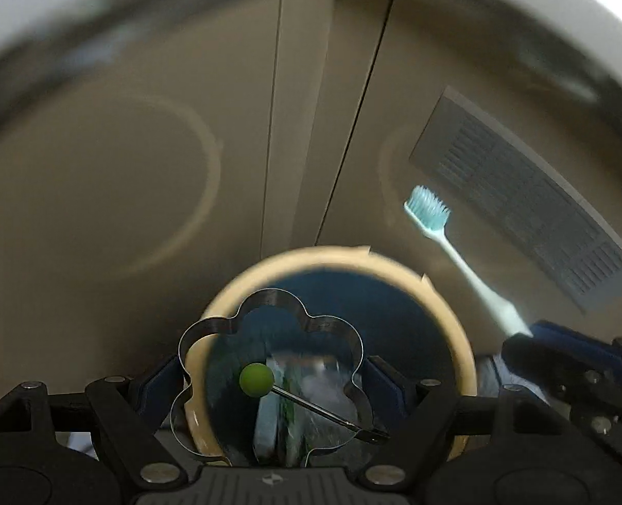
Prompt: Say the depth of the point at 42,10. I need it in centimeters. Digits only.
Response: 9.7

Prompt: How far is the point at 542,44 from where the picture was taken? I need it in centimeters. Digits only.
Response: 19.1

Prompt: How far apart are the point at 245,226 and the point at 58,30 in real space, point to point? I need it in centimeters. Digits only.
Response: 31.9

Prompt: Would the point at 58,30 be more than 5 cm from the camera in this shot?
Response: Yes.

